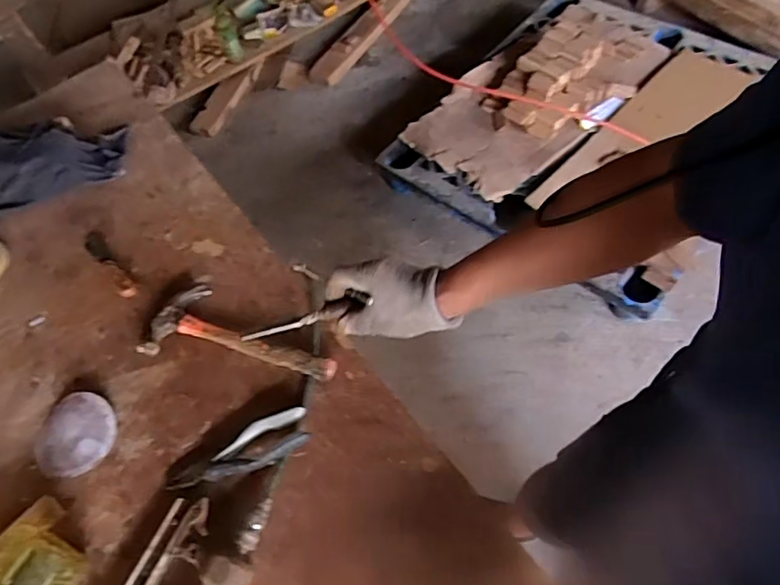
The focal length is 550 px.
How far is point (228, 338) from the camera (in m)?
0.80
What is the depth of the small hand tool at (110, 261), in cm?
91.9
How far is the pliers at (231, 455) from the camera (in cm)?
72.1
